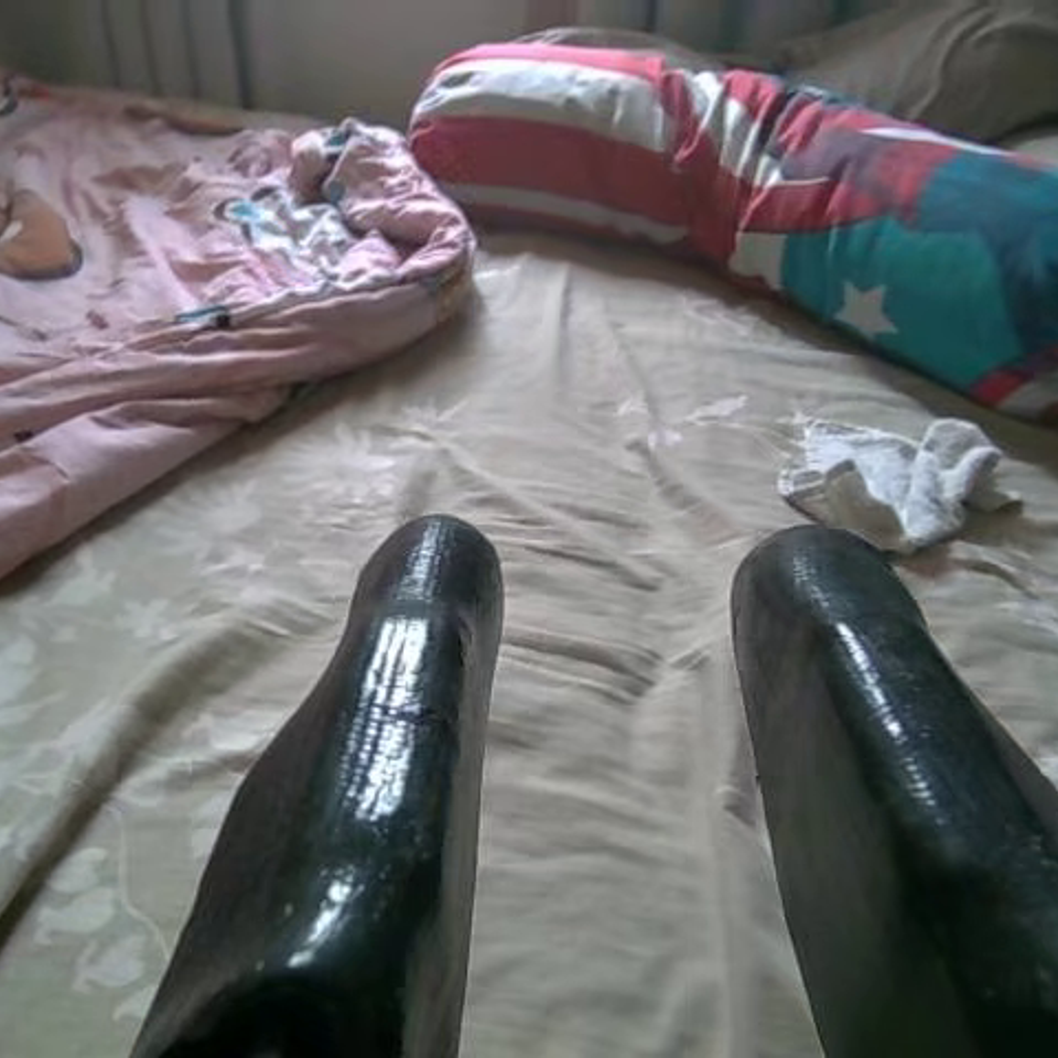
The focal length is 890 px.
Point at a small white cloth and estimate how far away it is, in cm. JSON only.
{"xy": [902, 494], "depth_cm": 63.1}
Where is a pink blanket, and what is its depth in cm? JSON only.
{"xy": [93, 285], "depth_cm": 76.2}
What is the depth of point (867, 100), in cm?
103.7
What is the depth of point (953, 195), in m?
0.74
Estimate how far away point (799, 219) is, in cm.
83.6
